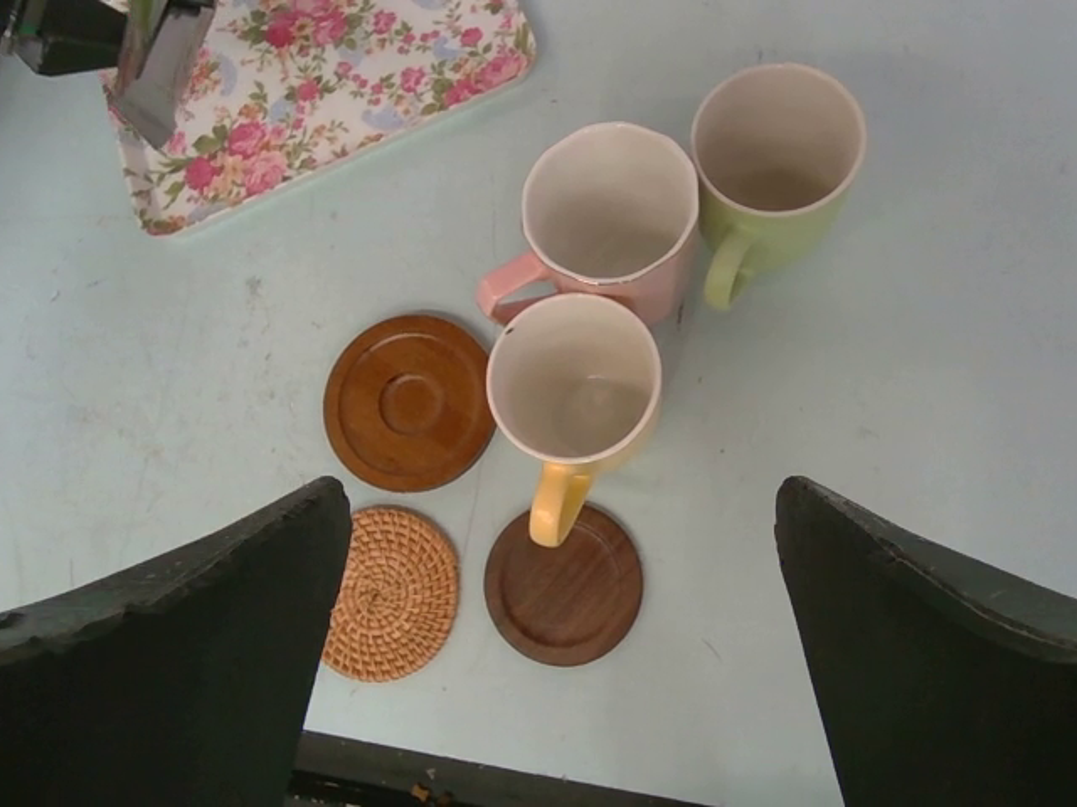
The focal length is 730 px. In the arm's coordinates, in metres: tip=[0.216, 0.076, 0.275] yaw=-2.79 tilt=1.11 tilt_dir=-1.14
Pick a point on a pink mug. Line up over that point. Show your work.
Pink mug: at (611, 184)
Where the gripper would land: (638, 539)
Gap right in the picture ≈ -0.003 m
Gap up in the picture ≈ 0.175 m
Picture right, in the arm's axes = (cos(yaw), sin(yaw)) = (cos(-2.79), sin(-2.79)) = (-0.939, -0.344)
Picture up, in the arm's axes = (-sin(yaw), cos(yaw)) = (0.344, -0.939)
Move = gap right · picture right + gap up · picture up = -0.003 · (-0.939, -0.344) + 0.175 · (0.344, -0.939) = (0.063, -0.163) m
Target = tip + move = (0.216, 0.076) + (0.063, -0.163) = (0.279, -0.087) m
Distance to move = √(0.063² + (-0.163)²) = 0.175 m
Lined up before the move (within 0.02 m)? 0.175 ≥ 0.02, so no
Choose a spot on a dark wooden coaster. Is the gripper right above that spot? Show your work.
Dark wooden coaster: at (567, 589)
Where the gripper would land: (638, 539)
Gap right in the picture ≈ -0.040 m
Gap up in the picture ≈ -0.027 m
Picture right, in the arm's axes = (cos(yaw), sin(yaw)) = (cos(-2.79), sin(-2.79)) = (-0.939, -0.344)
Picture up, in the arm's axes = (-sin(yaw), cos(yaw)) = (0.344, -0.939)
Move = gap right · picture right + gap up · picture up = -0.040 · (-0.939, -0.344) + (-0.027) · (0.344, -0.939) = (0.028, 0.039) m
Target = tip + move = (0.216, 0.076) + (0.028, 0.039) = (0.244, 0.115) m
Distance to move = √(0.028² + 0.039²) = 0.048 m
Lined up (within 0.02 m)? 0.048 ≥ 0.02, so no
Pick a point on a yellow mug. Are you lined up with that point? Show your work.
Yellow mug: at (572, 369)
Where the gripper would land: (638, 539)
Gap right in the picture ≈ -0.031 m
Gap up in the picture ≈ 0.093 m
Picture right, in the arm's axes = (cos(yaw), sin(yaw)) = (cos(-2.79), sin(-2.79)) = (-0.939, -0.344)
Picture up, in the arm's axes = (-sin(yaw), cos(yaw)) = (0.344, -0.939)
Move = gap right · picture right + gap up · picture up = -0.031 · (-0.939, -0.344) + 0.093 · (0.344, -0.939) = (0.061, -0.077) m
Target = tip + move = (0.216, 0.076) + (0.061, -0.077) = (0.277, -0.001) m
Distance to move = √(0.061² + (-0.077)²) = 0.098 m
Lined up (within 0.02 m)? 0.098 ≥ 0.02, so no
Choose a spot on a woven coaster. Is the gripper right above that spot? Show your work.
Woven coaster: at (394, 614)
Where the gripper would land: (638, 539)
Gap right in the picture ≈ -0.141 m
Gap up in the picture ≈ -0.041 m
Picture right, in the arm's axes = (cos(yaw), sin(yaw)) = (cos(-2.79), sin(-2.79)) = (-0.939, -0.344)
Picture up, in the arm's axes = (-sin(yaw), cos(yaw)) = (0.344, -0.939)
Move = gap right · picture right + gap up · picture up = -0.141 · (-0.939, -0.344) + (-0.041) · (0.344, -0.939) = (0.118, 0.087) m
Target = tip + move = (0.216, 0.076) + (0.118, 0.087) = (0.334, 0.163) m
Distance to move = √(0.118² + 0.087²) = 0.147 m
Lined up (within 0.02 m)? 0.147 ≥ 0.02, so no
